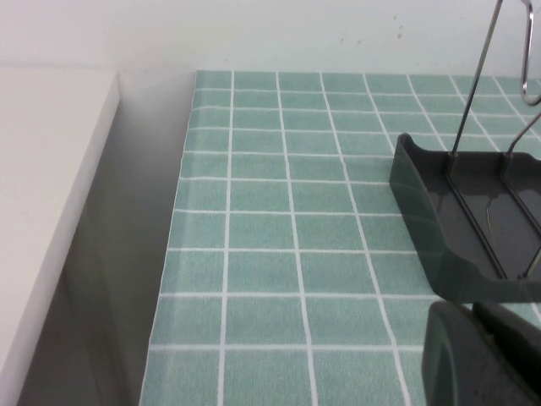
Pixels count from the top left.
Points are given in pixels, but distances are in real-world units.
Measured point to point, pixel 65,131 and pixel 23,45 are 15.7 cm apart.
The camera sees pixel 23,45 at a depth of 56.5 cm.
The rack at 461,220 appears at a camera distance of 41.4 cm.
The segment joining pixel 157,329 and the rack at 461,220 has a length of 25.4 cm.
The distance between the lens and pixel 65,131 is 48.2 cm.
Pixel 450,60 and pixel 40,289 differ in depth, and the closer of them is pixel 40,289.
Straight-line distance, pixel 40,289 to pixel 185,384: 13.3 cm.
The range from the camera to pixel 185,384 is 28.0 cm.
